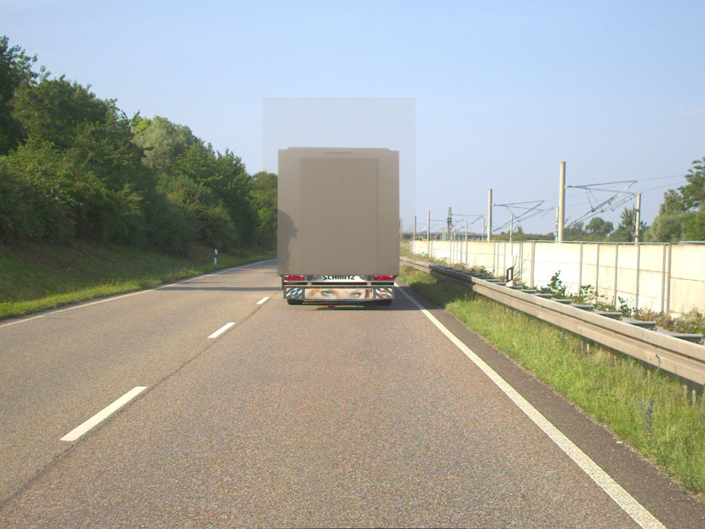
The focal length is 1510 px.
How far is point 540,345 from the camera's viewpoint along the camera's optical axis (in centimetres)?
1900

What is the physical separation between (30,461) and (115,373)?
21.1 ft

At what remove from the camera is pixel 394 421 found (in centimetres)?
1241

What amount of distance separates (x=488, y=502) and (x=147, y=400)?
582cm

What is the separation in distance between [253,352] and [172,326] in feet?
17.4

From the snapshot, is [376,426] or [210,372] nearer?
[376,426]

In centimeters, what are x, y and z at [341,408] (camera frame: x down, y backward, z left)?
(128, -1344, 9)

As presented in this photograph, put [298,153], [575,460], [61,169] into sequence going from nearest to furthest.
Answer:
[575,460], [298,153], [61,169]

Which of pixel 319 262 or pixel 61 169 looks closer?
pixel 319 262

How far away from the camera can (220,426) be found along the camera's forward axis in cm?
1208

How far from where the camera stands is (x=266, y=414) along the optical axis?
12917 millimetres

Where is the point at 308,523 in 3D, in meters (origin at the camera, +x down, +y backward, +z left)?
(1.37, -8.07, 0.24)

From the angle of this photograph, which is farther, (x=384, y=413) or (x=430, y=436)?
(x=384, y=413)

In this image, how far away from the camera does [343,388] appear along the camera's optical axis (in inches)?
595

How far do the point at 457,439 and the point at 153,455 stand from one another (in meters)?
2.34

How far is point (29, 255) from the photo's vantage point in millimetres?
46963

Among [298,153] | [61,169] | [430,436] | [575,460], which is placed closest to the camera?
[575,460]

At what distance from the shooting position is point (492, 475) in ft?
32.1

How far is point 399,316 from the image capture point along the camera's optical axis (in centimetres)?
2868

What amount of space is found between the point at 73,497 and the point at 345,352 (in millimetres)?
11121

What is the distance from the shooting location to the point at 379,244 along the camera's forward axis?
3100 cm

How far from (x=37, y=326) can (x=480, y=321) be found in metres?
7.40

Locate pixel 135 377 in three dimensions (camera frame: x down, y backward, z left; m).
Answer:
(1.19, -16.16, 2.32)
